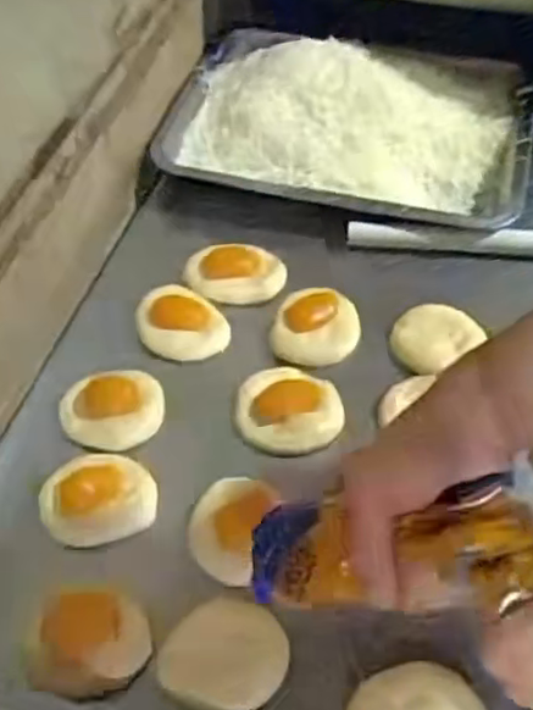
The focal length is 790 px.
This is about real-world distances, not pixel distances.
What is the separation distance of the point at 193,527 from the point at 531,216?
0.409 m

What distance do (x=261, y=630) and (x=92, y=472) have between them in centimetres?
16.0

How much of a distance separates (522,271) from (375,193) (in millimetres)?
147

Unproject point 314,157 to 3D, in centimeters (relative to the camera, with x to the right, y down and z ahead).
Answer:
(4.4, -18.3, 72.0)

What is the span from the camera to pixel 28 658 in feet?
1.670

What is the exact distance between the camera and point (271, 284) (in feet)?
2.233

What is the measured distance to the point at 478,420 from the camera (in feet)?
1.326

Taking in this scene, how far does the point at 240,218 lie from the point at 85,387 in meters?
0.214

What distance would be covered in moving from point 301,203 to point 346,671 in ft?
1.273

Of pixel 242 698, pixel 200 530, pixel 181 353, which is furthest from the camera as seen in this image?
pixel 181 353

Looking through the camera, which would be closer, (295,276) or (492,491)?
(492,491)

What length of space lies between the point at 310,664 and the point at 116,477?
182 mm

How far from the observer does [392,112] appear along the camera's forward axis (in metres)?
0.761

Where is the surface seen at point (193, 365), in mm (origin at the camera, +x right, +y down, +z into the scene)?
(-60, 8, 650)

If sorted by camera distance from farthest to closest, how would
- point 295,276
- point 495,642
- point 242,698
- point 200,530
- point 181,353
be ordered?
1. point 295,276
2. point 181,353
3. point 200,530
4. point 242,698
5. point 495,642

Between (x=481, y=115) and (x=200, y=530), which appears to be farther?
(x=481, y=115)

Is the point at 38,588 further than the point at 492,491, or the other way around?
the point at 38,588

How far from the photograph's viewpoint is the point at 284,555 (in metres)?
0.446

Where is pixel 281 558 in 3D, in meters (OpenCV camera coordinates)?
(0.008, 0.110, 0.448)

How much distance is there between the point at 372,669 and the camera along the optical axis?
50.2cm

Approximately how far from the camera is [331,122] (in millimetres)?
739

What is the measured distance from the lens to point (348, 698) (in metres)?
0.493

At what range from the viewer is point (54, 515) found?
0.551m
